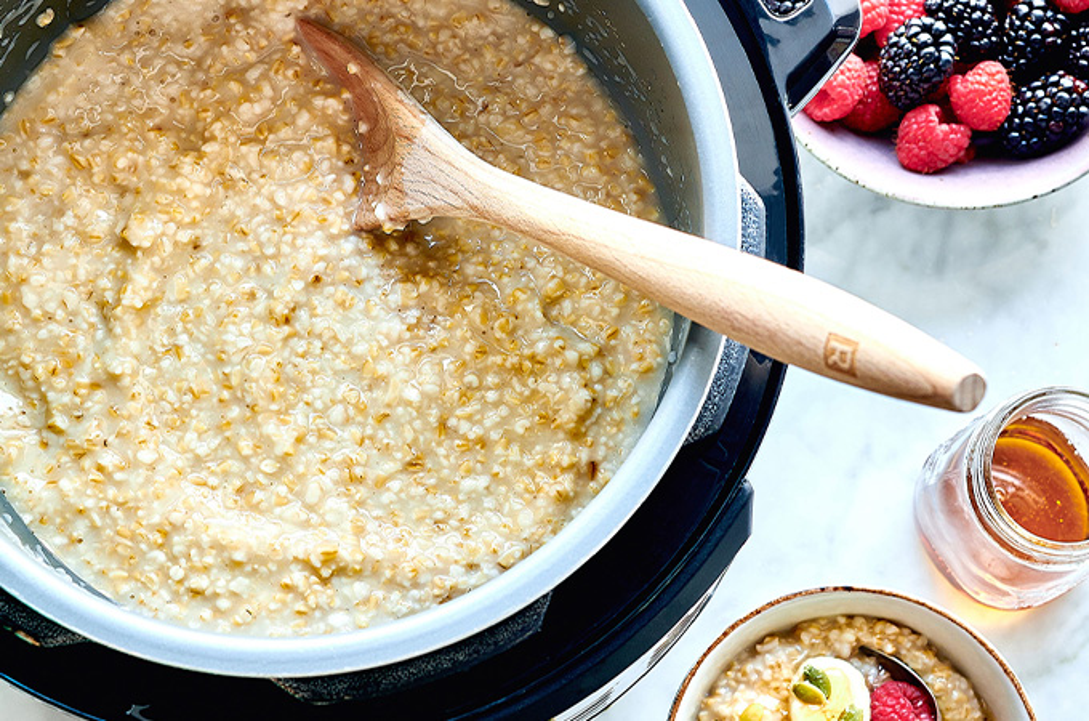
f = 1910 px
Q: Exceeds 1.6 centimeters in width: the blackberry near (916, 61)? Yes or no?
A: Yes
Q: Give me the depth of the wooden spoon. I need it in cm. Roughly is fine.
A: 56 centimeters
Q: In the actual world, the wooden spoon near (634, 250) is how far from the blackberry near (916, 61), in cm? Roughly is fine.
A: 21 centimeters
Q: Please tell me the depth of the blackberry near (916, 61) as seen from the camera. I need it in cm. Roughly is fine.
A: 72 centimeters
